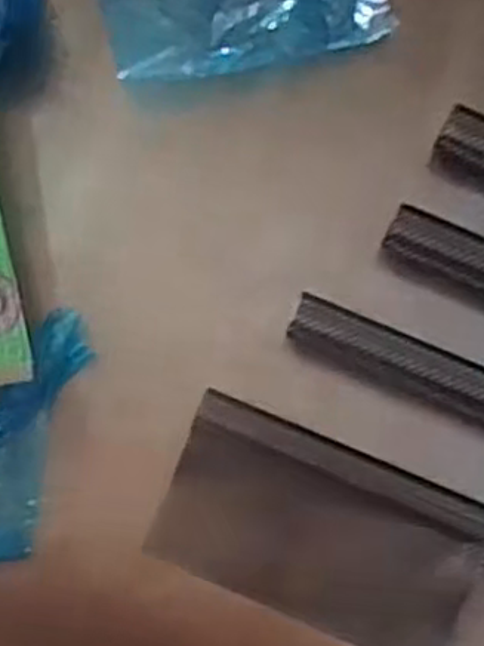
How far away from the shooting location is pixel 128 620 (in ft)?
1.45

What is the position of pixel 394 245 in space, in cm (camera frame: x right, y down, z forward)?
(7.5, -3.7, 47.6)

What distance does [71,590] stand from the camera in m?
0.44

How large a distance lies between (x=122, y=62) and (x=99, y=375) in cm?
16.9

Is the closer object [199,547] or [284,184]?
[199,547]

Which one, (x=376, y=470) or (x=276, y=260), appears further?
(x=276, y=260)

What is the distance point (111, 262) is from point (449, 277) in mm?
170

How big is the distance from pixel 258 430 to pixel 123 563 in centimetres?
9.5

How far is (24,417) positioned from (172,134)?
0.548 feet

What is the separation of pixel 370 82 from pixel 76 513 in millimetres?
272

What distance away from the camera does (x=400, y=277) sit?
0.48 metres

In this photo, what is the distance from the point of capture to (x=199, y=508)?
1.459 feet

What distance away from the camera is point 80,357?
0.47m

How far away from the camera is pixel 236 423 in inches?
17.46

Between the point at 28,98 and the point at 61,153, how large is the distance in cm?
3.5

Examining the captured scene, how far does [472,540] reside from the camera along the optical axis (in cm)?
42.9

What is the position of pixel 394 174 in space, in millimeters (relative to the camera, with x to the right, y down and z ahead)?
(78, -74, 500)

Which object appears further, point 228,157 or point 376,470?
point 228,157

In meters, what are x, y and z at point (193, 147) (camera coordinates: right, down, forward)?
(-0.026, -0.089, 0.501)

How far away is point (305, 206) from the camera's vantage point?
493mm

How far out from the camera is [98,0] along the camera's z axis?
527 millimetres
